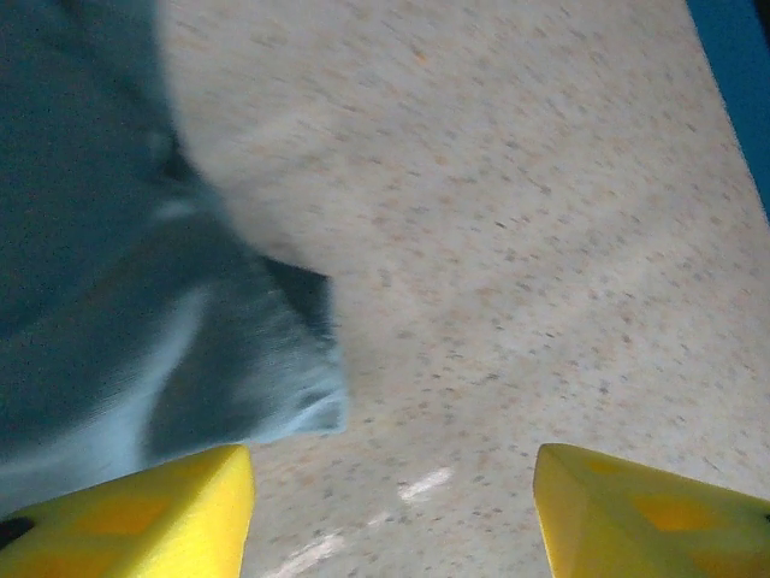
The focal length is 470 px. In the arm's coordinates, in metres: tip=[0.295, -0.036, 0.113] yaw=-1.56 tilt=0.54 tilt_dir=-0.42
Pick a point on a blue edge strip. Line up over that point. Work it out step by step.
Blue edge strip: at (728, 24)
Going straight down, the gripper lands at: (329, 385)
Gap right in the picture ≈ 0.210 m
Gap up in the picture ≈ 0.180 m
Picture right, in the arm's axes = (cos(yaw), sin(yaw)) = (cos(-1.56), sin(-1.56)) = (0.011, -1.000)
Picture up, in the arm's axes = (-sin(yaw), cos(yaw)) = (1.000, 0.011)
Move = gap right × picture right + gap up × picture up = 0.210 × (0.011, -1.000) + 0.180 × (1.000, 0.011) = (0.182, -0.208) m
Target = tip + move = (0.295, -0.036) + (0.182, -0.208) = (0.477, -0.244) m
Distance to move = √(0.182² + (-0.208)²) = 0.276 m
Already lined up (within 0.02 m)? 0.276 ≥ 0.02, so no
